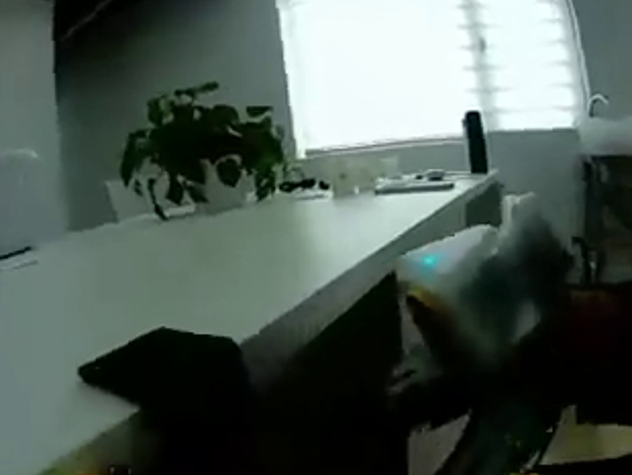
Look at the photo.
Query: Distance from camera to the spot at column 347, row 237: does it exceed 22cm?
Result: yes
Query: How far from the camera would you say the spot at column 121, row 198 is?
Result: 144cm
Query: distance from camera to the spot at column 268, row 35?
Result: 260cm
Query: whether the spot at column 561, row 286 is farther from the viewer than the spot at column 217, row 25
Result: no
